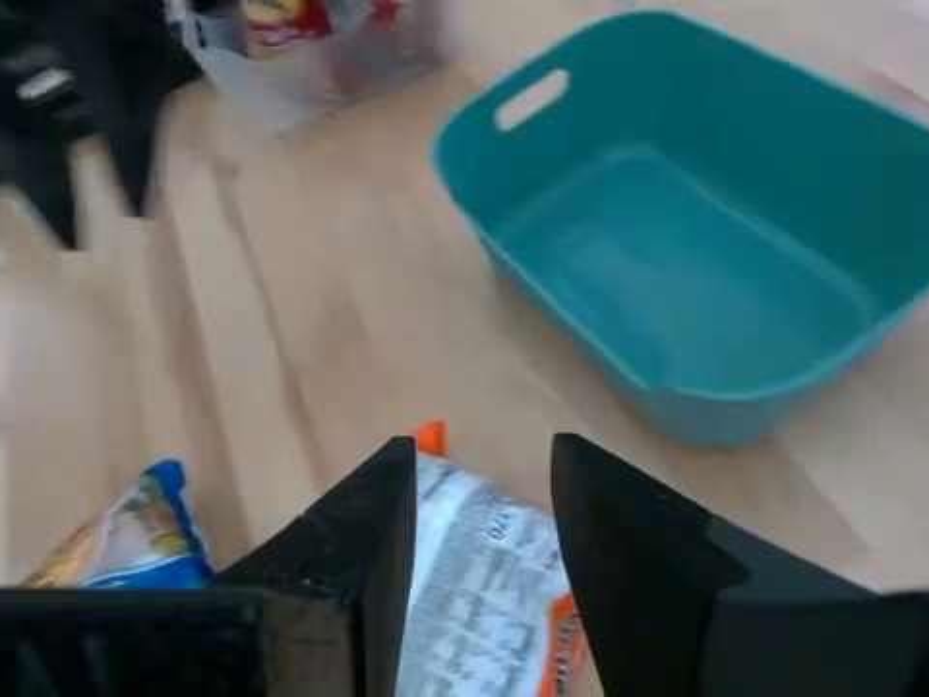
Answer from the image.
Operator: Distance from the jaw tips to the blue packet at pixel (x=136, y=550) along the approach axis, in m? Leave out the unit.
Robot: 0.129
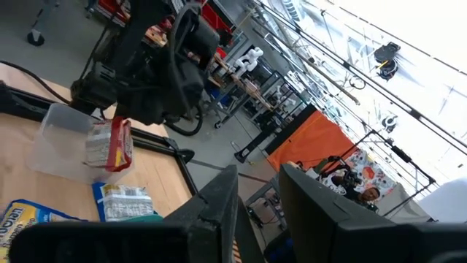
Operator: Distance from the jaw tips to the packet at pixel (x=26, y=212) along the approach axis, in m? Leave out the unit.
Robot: 0.208
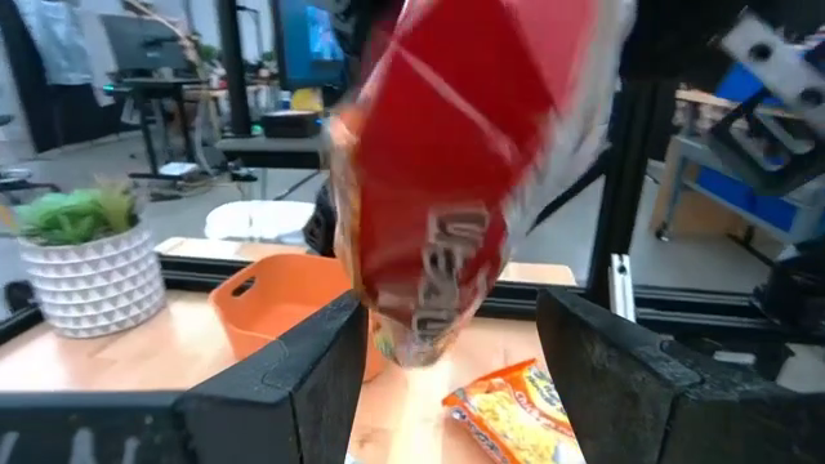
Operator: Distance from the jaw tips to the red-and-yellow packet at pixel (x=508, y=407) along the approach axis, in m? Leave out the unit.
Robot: 0.205
